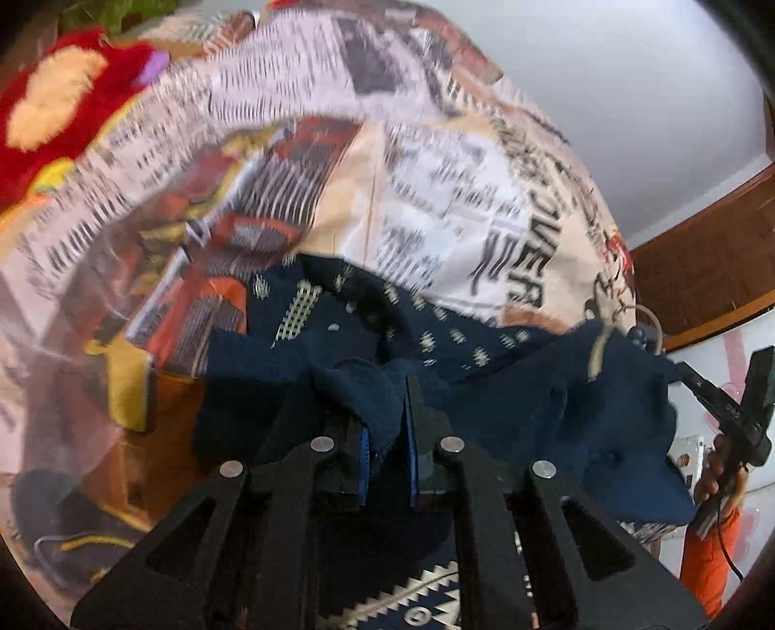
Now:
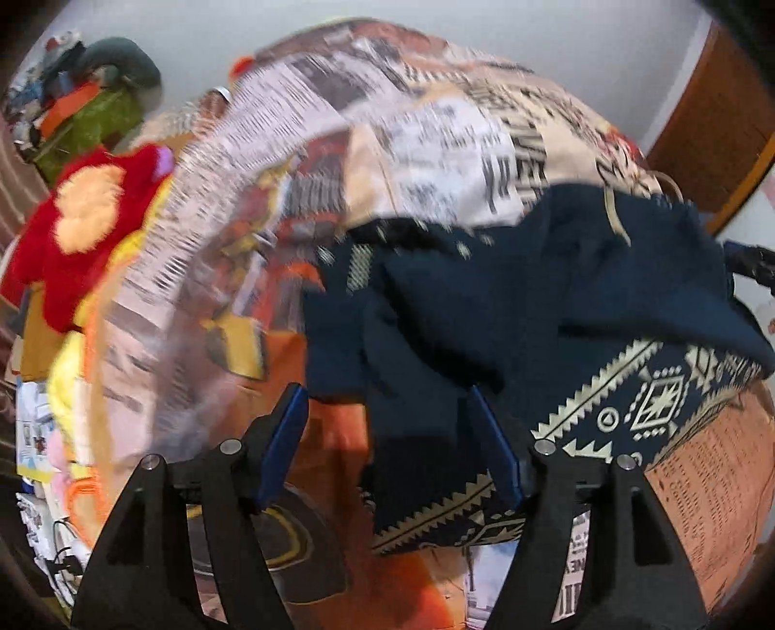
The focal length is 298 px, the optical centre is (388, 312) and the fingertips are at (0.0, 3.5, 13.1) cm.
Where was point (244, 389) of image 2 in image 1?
[122, 442]
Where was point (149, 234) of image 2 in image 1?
[74, 171]
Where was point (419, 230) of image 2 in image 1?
[386, 299]
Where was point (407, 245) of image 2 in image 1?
[362, 307]
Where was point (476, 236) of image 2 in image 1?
[446, 325]
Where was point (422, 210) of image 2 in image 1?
[396, 262]
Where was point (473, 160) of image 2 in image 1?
[479, 224]
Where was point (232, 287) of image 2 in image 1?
[134, 294]
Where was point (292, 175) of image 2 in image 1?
[266, 153]
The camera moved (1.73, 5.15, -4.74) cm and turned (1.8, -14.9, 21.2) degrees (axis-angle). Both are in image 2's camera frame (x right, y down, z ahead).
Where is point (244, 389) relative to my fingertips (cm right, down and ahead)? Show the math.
Same point in image 1: (122, 442)
Lens distortion: too large to triangulate
Depth by eye ≈ 15.2 cm
Right of the camera ≈ -8.2 cm
Down from the camera ≈ 4.4 cm
From the fingertips = (right, down, depth) - fingertips = (-8.2, 4.4, 15.2) - (0.0, 3.5, 13.1) = (-8.2, 0.9, 2.1) cm
Between the fingers? no
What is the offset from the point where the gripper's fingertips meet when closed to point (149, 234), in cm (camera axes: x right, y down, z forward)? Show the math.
Same point in image 1: (74, 171)
Lens distortion: too large to triangulate
Depth by eye ≈ 17.5 cm
Right of the camera ≈ -19.1 cm
Down from the camera ≈ -6.2 cm
From the fingertips = (right, down, depth) - fingertips = (-19.1, -6.2, 17.5) - (0.0, 3.5, 13.1) = (-19.1, -9.7, 4.4) cm
Between the fingers? no
